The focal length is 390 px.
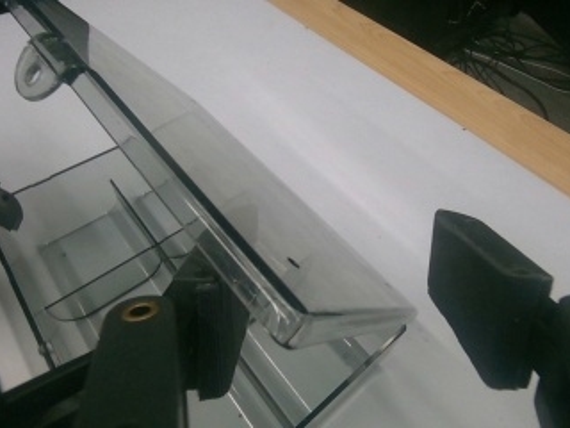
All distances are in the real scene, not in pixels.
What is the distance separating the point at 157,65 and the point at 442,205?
280mm

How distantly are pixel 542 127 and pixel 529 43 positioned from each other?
1.736 m

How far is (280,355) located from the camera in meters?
0.202

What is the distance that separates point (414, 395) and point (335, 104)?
23.2cm

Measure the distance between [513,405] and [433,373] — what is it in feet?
0.134

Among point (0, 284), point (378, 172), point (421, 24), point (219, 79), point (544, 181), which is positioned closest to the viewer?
point (0, 284)

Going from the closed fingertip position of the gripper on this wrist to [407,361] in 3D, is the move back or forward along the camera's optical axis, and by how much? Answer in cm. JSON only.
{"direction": "forward", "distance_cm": 8.9}

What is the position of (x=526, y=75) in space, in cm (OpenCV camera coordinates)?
(99.1, -56.7, 153.5)

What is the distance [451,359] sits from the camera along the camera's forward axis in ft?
0.662

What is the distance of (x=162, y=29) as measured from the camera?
15.78 inches

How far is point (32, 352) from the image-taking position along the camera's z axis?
20.3cm

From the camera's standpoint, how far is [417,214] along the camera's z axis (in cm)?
25.9

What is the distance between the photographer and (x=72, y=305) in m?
0.216

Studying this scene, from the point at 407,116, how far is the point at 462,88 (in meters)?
0.104

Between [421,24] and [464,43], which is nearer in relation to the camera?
[421,24]

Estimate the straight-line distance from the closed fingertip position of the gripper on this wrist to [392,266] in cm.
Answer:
13.6

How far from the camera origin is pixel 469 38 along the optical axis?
1604 mm

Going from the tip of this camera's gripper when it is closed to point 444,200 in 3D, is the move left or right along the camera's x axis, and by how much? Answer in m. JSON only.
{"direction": "right", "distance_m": 0.098}

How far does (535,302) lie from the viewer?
0.227 ft

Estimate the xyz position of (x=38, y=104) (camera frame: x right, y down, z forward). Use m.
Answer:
(-0.202, -0.090, 0.324)

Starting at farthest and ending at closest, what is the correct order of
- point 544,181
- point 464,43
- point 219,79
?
point 464,43
point 219,79
point 544,181

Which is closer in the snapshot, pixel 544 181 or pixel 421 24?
pixel 544 181

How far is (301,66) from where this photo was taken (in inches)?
14.31

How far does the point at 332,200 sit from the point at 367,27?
283mm

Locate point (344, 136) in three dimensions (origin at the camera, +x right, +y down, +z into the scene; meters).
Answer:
(0.047, -0.061, 0.305)

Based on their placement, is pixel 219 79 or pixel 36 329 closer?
pixel 36 329

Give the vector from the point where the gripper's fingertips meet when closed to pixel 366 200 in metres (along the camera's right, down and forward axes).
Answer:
(0.042, -0.016, 0.154)
